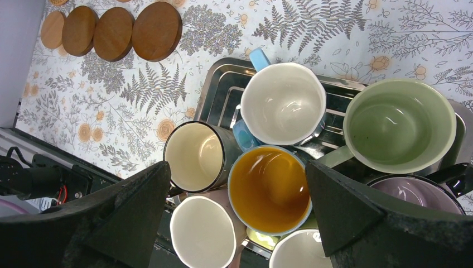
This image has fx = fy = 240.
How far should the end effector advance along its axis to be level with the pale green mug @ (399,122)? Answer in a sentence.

The forward distance from the fingertips along the approach axis to the pale green mug @ (399,122) is 11.5 centimeters.

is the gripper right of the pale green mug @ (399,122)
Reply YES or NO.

NO

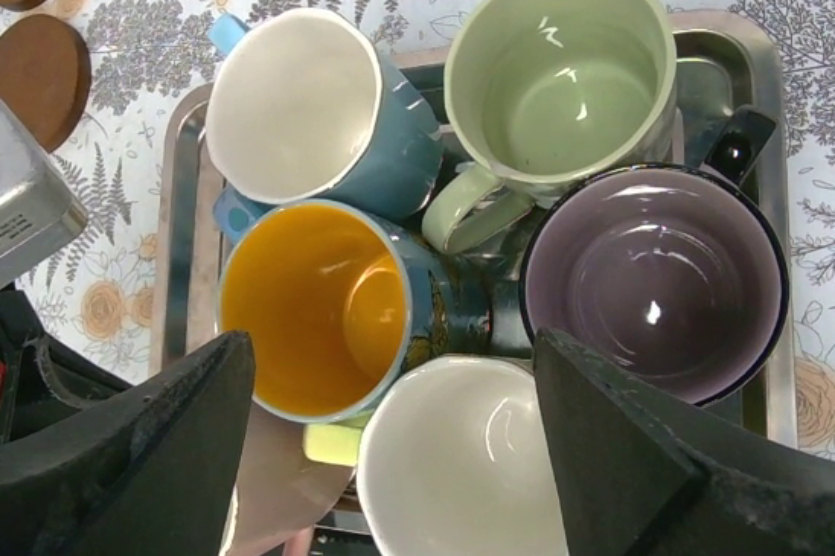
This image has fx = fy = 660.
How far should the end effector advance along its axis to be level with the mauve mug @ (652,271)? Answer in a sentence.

The forward distance from the fingertips along the approach axis to the mauve mug @ (652,271) is 11.0 centimeters.

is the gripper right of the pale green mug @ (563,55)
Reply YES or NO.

NO

